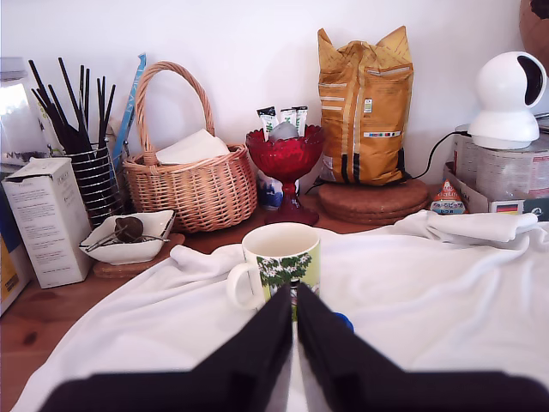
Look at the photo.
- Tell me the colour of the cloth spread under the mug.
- The cloth is white.
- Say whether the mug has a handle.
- Yes, it does
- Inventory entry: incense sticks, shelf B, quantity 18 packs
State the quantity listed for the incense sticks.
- 18 packs
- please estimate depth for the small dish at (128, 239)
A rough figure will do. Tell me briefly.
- 55 centimetres.
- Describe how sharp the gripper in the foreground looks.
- Dark and out of focus
